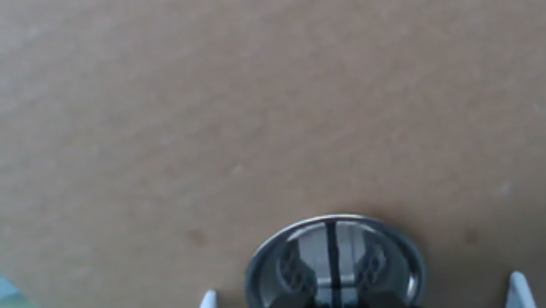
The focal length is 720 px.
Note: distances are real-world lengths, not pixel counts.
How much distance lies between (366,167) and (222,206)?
0.049 metres

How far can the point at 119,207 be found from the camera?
0.240 metres

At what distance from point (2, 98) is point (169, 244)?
0.233 feet

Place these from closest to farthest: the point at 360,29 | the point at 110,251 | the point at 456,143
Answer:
the point at 360,29
the point at 456,143
the point at 110,251

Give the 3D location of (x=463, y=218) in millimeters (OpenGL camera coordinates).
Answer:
(65, -22, -244)

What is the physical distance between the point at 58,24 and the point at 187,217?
0.246 ft

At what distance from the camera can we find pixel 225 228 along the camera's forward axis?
24.5 cm

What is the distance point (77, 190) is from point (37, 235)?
2.4 centimetres

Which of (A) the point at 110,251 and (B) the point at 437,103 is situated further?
(A) the point at 110,251

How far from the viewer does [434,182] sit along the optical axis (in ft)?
0.768

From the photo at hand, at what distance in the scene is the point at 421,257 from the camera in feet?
0.814

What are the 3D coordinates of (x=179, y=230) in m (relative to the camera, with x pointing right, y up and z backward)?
(-0.031, -0.025, -0.246)

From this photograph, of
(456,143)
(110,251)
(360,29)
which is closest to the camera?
(360,29)

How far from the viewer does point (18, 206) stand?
240 millimetres

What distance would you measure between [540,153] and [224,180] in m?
0.102

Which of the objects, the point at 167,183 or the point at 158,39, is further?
the point at 167,183

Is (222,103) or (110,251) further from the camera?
(110,251)

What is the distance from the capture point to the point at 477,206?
24.0cm

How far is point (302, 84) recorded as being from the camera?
0.696 feet

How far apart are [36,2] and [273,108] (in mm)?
71

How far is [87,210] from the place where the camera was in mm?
241

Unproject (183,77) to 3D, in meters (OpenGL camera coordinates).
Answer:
(-0.025, 0.022, -0.211)

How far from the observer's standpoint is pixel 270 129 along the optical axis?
0.726ft
